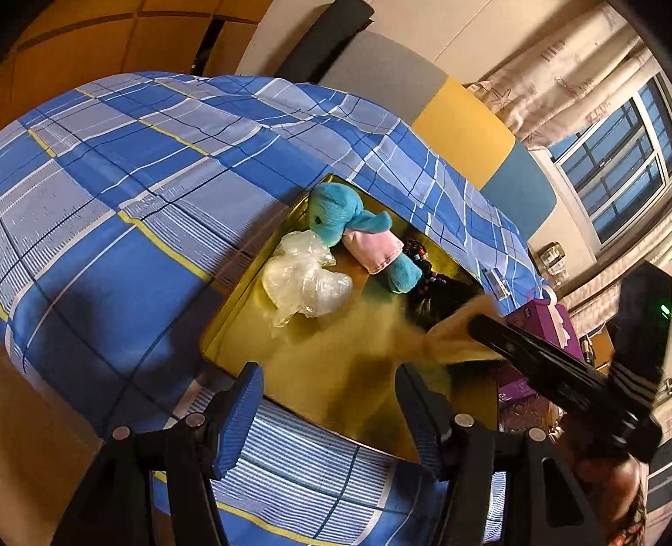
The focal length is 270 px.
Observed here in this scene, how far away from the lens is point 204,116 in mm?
354

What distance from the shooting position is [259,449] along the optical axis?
14.7 centimetres

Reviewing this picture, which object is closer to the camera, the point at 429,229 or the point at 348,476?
the point at 348,476

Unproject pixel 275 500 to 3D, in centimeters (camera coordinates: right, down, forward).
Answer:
(-4.1, 15.4, 13.0)

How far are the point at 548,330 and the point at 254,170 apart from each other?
41.7 cm

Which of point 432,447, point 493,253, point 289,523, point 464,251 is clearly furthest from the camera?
point 493,253

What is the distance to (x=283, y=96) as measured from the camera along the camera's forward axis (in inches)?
22.47

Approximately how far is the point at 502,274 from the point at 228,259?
74.2cm

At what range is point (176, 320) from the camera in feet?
0.564

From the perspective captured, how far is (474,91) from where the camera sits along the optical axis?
87.6 cm

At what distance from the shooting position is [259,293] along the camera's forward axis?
218mm

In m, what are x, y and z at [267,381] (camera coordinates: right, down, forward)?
(-0.050, 0.078, 0.178)

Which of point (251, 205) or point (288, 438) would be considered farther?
point (251, 205)

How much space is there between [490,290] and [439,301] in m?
0.320

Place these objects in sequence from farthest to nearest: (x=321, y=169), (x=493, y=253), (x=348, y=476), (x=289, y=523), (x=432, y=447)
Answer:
(x=493, y=253) → (x=321, y=169) → (x=348, y=476) → (x=289, y=523) → (x=432, y=447)

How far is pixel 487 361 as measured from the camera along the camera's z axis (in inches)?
10.63

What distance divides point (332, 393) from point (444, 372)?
0.152 meters

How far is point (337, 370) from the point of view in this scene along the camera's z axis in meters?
0.214

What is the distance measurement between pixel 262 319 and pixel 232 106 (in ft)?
1.482

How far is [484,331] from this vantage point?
0.537 ft

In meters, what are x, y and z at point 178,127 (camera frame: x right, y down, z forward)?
(-0.234, -0.228, 0.312)

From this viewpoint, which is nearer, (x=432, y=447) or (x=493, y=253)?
(x=432, y=447)

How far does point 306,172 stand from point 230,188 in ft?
0.425
